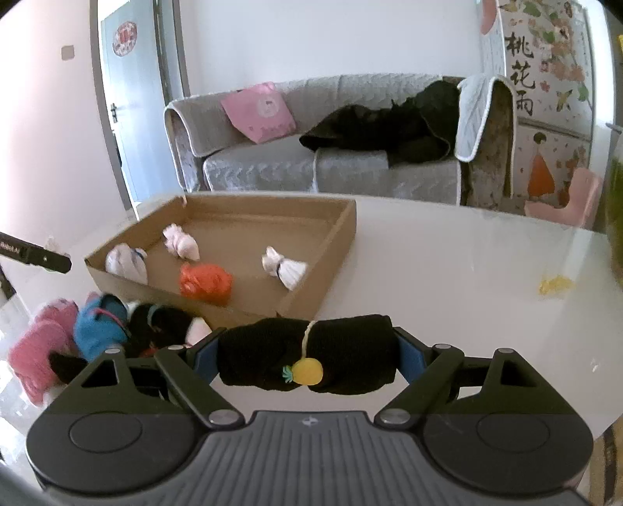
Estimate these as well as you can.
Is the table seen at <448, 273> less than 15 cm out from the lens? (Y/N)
N
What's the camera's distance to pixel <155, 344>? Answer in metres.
approx. 0.206 m
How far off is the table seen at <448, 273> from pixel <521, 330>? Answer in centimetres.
approx. 10.9 cm
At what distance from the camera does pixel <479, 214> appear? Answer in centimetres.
approx. 41.1 cm
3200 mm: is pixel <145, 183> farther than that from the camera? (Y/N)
N
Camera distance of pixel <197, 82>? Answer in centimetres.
approx. 170.1 cm
